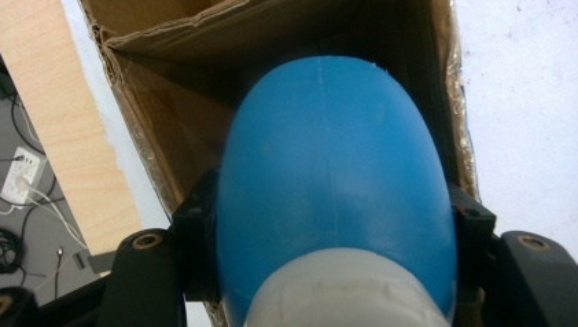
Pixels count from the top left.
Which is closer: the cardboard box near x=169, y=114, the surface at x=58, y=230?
The cardboard box near x=169, y=114 is nearer.
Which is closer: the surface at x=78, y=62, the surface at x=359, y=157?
The surface at x=359, y=157 is nearer.
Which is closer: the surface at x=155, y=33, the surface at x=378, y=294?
The surface at x=378, y=294 is nearer.
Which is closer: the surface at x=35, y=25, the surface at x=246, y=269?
The surface at x=246, y=269 is nearer.
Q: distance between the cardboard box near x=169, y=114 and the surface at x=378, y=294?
Straight line: 9.7 centimetres.
